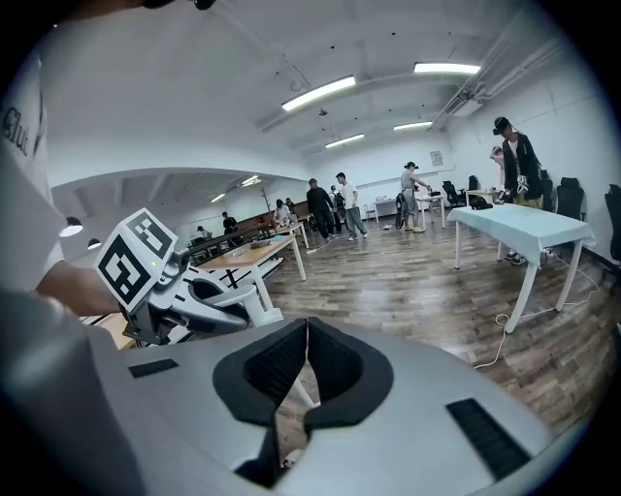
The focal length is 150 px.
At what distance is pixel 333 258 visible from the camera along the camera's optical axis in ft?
9.453

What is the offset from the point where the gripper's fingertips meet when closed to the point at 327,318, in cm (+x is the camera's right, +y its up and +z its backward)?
(19.6, -68.4, -126.7)

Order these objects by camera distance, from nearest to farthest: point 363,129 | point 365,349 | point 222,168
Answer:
point 365,349 → point 222,168 → point 363,129

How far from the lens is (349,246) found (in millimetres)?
3309

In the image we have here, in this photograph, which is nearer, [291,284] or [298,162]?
[291,284]

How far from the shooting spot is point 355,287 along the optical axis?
1751mm

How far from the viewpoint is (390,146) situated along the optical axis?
4479mm

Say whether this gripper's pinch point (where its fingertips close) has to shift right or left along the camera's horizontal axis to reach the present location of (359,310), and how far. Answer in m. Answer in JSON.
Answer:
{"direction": "right", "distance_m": 0.516}

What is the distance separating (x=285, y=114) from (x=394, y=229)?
13.291 ft

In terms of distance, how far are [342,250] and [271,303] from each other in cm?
215.2

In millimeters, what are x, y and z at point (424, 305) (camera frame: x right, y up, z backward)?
(1087, -570, -1107)

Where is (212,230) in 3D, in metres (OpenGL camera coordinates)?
(-3.858, 0.604, -5.303)

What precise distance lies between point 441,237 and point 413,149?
4.089 meters

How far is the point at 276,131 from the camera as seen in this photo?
3491mm

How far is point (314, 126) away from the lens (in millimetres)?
3684

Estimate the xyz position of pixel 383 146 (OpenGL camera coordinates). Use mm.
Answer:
(2840, 3722, -4577)

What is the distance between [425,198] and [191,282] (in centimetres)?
398.3

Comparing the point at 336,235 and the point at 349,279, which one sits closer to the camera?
the point at 349,279

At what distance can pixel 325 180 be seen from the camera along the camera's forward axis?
19.076ft

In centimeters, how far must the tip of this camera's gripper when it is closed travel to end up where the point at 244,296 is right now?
10.7

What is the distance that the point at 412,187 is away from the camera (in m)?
2.973

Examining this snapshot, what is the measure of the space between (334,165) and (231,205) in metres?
4.533

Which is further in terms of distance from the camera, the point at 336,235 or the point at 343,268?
the point at 336,235

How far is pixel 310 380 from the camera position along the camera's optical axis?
0.792 meters

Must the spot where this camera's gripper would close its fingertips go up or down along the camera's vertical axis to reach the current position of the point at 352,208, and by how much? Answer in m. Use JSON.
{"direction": "up", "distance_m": 0.962}

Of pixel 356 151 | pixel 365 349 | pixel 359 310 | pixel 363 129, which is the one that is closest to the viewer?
pixel 365 349

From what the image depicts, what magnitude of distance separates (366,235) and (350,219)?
0.634 meters
